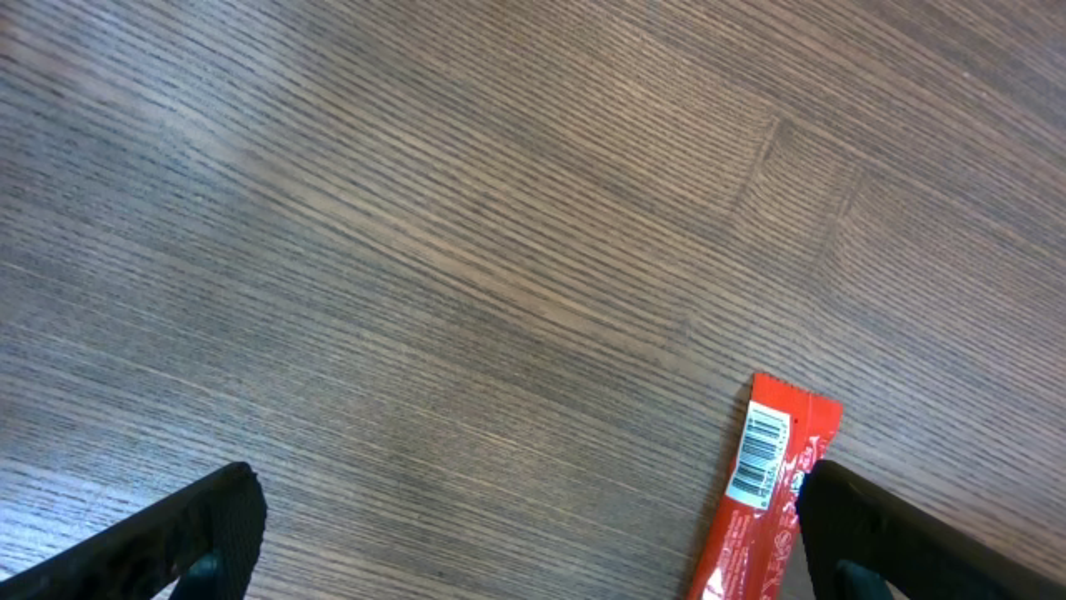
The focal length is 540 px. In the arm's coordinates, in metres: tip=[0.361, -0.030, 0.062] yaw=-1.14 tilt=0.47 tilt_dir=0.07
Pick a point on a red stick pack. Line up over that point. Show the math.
Red stick pack: pixel (793, 417)
Spot straight below the gripper: (490, 404)
Error right in the picture ~ 0.103 m
Error up in the picture ~ -0.006 m
Picture right, in the arm's axes = (cos(yaw), sin(yaw)) = (cos(-1.14), sin(-1.14)) = (0.418, -0.909)
Picture up, in the arm's axes = (-sin(yaw), cos(yaw)) = (0.909, 0.418)
Move = error right * picture right + error up * picture up = 0.103 * (0.418, -0.909) + (-0.006) * (0.909, 0.418) = (0.038, -0.096) m
Goal = tip + move = (0.361, -0.030) + (0.038, -0.096) = (0.399, -0.126) m
Length of the move = sqrt(0.038**2 + (-0.096)**2) = 0.103 m
Lined up to begin with (within 0.02 m)? 0.103 >= 0.02, so no
